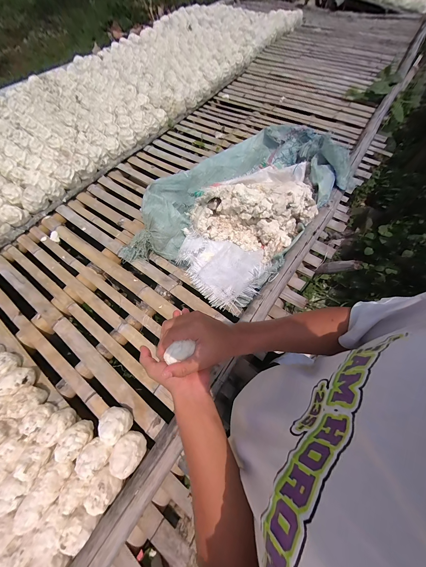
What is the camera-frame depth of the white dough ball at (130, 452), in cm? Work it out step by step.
Edges: (141, 433), (112, 475)
True size parallel to the image plane ≈ 11.3 cm
Size in the image = sqrt((141 - 112)^2 + (475 - 433)^2) = 51 px
Focal length ≈ 220 px
Depth = focal length * true size / size in the image = 220 * 11.3 / 51 = 48.7 cm
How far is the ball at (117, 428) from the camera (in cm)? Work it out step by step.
Edges: (128, 410), (99, 439)
True size parallel to the image plane ≈ 9.6 cm
Size in the image = sqrt((128 - 99)^2 + (439 - 410)^2) = 41 px
Depth = focal length * true size / size in the image = 220 * 9.6 / 41 = 51.5 cm
